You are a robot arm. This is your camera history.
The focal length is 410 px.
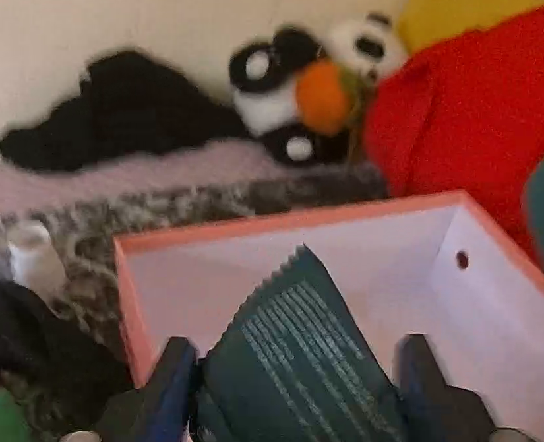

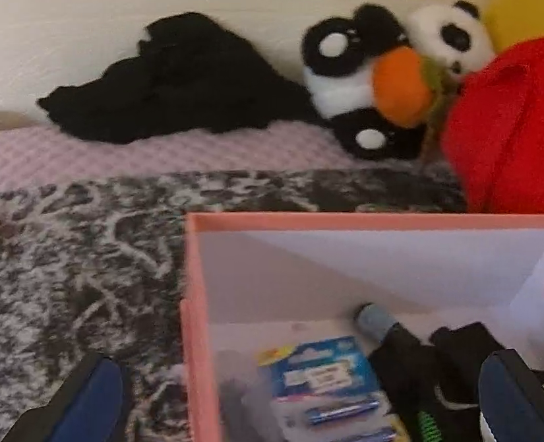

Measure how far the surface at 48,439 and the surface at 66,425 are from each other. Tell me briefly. Close to 0.006 metres.
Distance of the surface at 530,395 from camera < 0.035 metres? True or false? false
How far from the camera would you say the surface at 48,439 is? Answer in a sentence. The surface at 48,439 sits about 0.069 metres away.
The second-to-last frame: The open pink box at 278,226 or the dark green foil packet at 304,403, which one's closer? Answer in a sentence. The dark green foil packet sits closer.
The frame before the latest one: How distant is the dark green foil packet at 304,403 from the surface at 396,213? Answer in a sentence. I get 0.319 metres.
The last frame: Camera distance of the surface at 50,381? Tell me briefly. Depth: 0.268 metres.
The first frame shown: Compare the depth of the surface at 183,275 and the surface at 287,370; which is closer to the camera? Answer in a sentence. The surface at 287,370 is closer to the camera.
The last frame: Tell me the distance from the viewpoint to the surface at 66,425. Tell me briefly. Looks like 0.075 metres.
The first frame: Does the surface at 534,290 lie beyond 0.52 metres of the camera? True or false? false
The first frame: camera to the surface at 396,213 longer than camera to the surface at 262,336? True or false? true
